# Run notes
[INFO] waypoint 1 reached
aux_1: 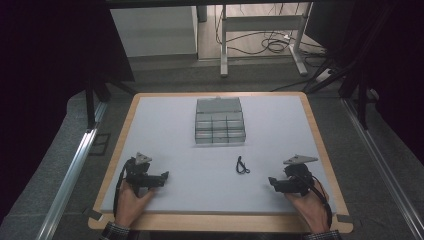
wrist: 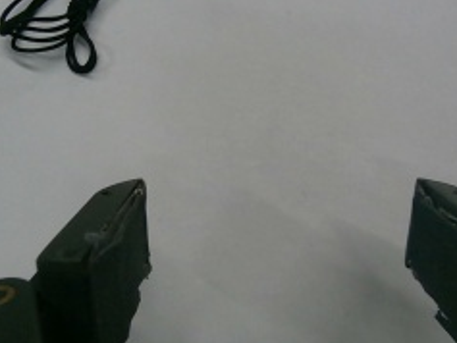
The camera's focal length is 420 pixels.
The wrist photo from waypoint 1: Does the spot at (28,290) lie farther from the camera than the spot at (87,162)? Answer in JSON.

{"value": false}

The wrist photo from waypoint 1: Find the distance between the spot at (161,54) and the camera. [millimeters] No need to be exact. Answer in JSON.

{"value_mm": 157}

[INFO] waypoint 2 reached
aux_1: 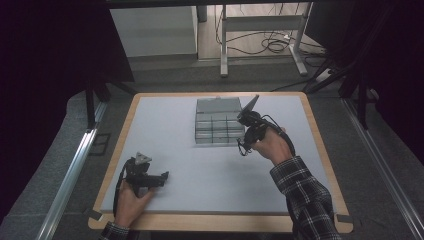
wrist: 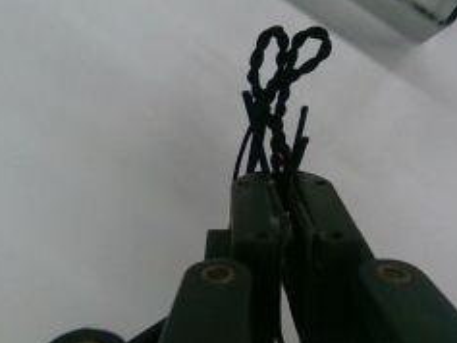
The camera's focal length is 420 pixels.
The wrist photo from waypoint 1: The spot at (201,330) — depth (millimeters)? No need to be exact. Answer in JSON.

{"value_mm": 119}

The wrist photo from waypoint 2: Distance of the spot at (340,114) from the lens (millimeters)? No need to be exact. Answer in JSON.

{"value_mm": 178}

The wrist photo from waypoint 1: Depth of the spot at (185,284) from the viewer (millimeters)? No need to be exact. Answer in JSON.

{"value_mm": 124}

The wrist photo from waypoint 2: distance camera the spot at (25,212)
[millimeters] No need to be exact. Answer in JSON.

{"value_mm": 211}

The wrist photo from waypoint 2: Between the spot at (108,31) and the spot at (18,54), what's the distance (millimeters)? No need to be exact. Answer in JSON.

{"value_mm": 47}

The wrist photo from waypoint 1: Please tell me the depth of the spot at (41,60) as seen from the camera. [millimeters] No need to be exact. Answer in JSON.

{"value_mm": 160}

